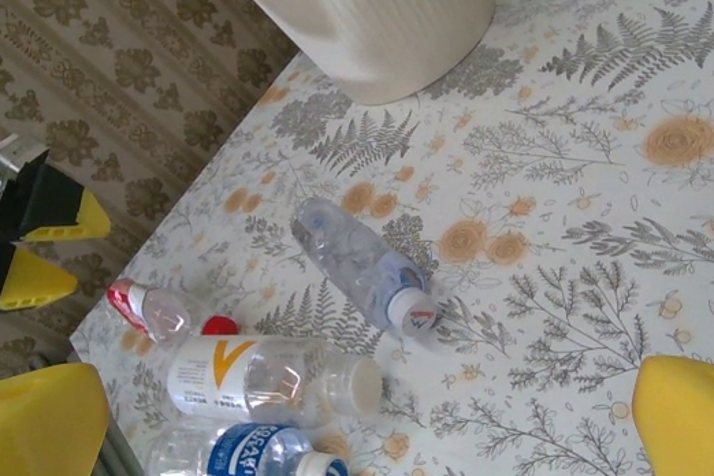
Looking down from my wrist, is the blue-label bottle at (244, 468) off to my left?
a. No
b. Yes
b
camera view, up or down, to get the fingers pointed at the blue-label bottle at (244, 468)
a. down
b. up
a
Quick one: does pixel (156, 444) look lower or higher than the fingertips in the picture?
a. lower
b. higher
a
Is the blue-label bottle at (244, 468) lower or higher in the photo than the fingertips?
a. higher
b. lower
b
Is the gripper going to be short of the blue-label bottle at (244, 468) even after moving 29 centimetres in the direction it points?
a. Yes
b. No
b
